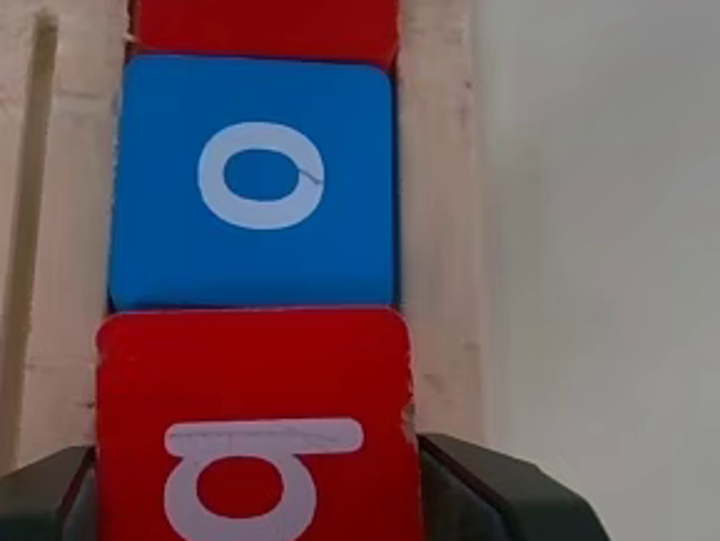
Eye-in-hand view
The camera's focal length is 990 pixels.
1. Estimate how far from the lens the surface at (232, 302) is. [centimeters] Use a full sentence.
The surface at (232, 302) sits 11.0 cm from the camera.
2. Estimate how far from the lens the surface at (125, 435) is. [centimeters] Use a full sentence.
The surface at (125, 435) sits 9.4 cm from the camera.
3. Estimate how far from the lens the surface at (135, 437) is. [centimeters] Use a full sentence.
The surface at (135, 437) sits 9.4 cm from the camera.
4. Estimate how far from the lens the surface at (392, 472) is. [centimeters] Use a full sentence.
The surface at (392, 472) sits 9.6 cm from the camera.
